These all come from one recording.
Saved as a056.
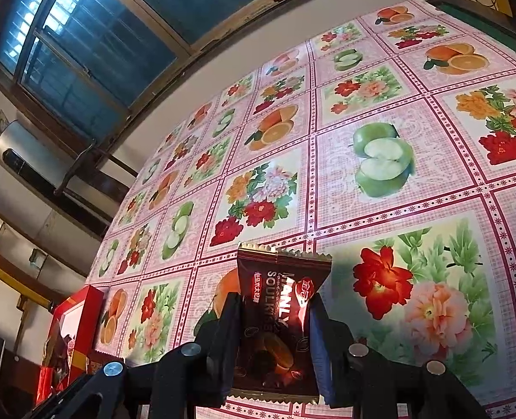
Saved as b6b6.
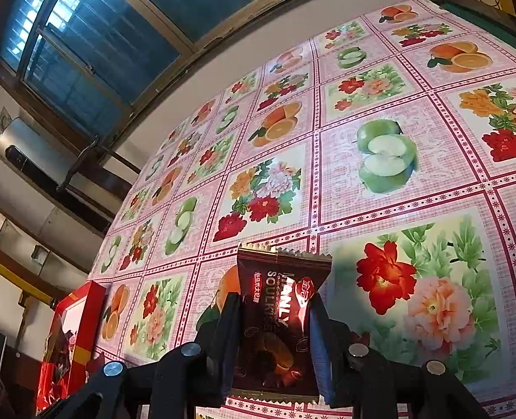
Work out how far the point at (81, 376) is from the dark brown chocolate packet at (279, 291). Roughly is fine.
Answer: Estimated: 0.36 metres.
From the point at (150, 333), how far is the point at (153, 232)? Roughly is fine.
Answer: 0.18 metres or so.
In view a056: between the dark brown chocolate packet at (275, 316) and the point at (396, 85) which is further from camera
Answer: It would be the point at (396, 85).
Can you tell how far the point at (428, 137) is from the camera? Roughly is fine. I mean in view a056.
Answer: Approximately 0.16 metres.
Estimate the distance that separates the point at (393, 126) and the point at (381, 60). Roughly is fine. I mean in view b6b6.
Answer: Roughly 0.16 metres.
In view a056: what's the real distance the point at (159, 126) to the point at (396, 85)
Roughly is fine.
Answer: Around 1.56 metres, point to point.
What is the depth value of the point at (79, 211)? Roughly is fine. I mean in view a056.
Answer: 1.67 metres from the camera.
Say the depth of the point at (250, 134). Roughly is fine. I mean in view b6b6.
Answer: It's about 0.36 metres away.
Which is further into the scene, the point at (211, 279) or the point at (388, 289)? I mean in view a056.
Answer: the point at (211, 279)
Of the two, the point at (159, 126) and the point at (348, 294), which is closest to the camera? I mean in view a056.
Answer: the point at (348, 294)
